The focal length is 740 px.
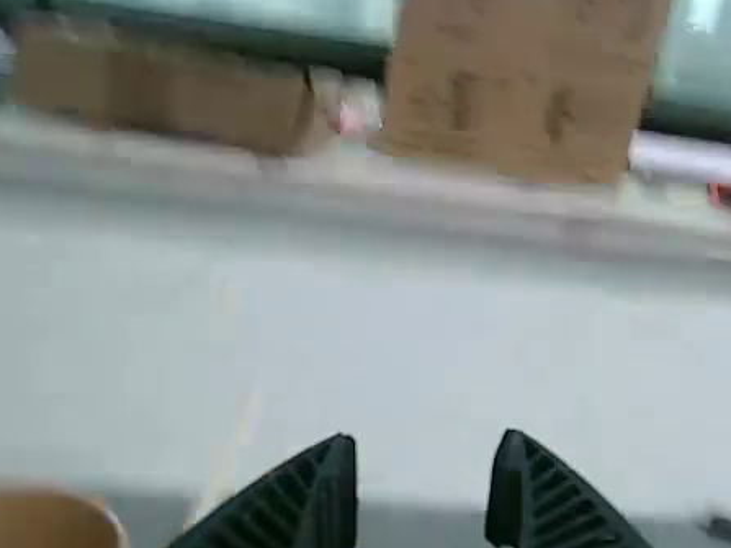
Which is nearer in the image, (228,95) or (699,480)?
(228,95)

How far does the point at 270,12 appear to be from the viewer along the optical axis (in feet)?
2.40

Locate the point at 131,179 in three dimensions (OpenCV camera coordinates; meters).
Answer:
(-0.141, -0.057, 0.461)

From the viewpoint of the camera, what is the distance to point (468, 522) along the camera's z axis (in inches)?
22.28

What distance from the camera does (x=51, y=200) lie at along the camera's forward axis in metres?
0.48

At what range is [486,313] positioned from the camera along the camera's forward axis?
1.711 ft

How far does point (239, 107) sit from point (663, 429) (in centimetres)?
39.3

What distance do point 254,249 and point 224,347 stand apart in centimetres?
7.4

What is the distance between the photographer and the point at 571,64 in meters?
0.48

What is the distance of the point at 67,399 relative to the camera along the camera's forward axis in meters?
0.52

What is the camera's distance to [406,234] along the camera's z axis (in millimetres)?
500

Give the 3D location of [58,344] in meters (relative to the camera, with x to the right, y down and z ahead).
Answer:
(-0.207, 0.048, 0.512)

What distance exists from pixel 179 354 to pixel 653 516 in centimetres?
39.6

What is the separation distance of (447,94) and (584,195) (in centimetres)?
11.8

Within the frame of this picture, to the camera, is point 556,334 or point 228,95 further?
point 556,334

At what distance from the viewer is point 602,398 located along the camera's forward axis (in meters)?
0.55
